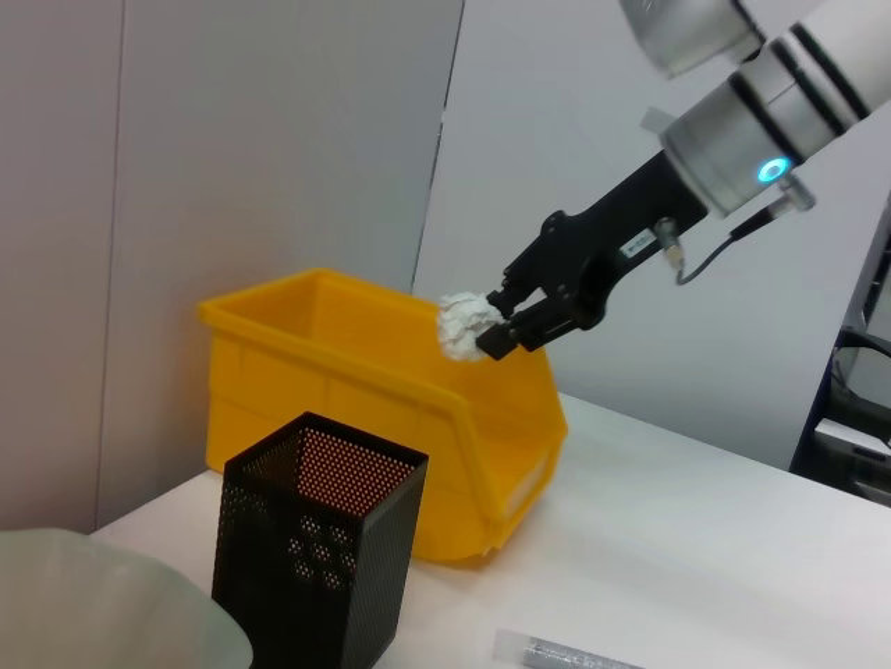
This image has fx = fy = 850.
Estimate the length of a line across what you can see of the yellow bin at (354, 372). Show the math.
Actual span ≈ 23.8 cm
Edges: (213, 339), (546, 483)
Span in the image = √((546 − 213)² + (483 − 339)²) = 363 px
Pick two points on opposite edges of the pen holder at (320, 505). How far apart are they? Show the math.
Actual span ≈ 9.5 cm
Edges: (219, 529), (406, 564)
Span in the image = √((406 − 219)² + (564 − 529)²) = 190 px
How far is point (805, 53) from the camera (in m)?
0.377
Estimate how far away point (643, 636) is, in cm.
49.3
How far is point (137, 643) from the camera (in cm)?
37.2
